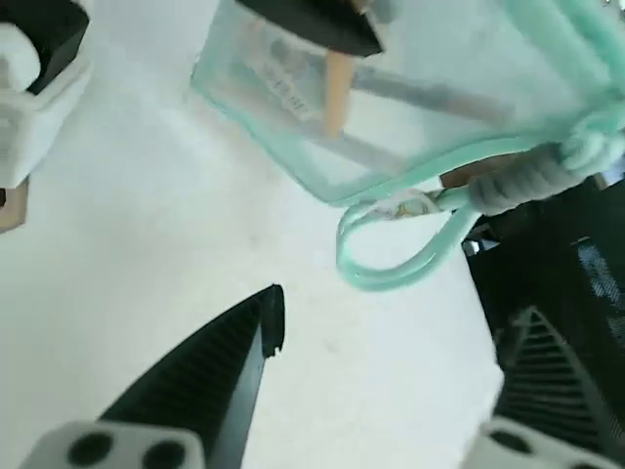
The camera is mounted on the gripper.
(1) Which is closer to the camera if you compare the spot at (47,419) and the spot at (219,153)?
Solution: spot at (47,419)
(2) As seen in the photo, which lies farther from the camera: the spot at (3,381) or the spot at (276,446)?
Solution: spot at (276,446)
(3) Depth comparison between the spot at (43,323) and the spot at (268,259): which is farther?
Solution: spot at (268,259)
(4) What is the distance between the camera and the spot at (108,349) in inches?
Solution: 10.3
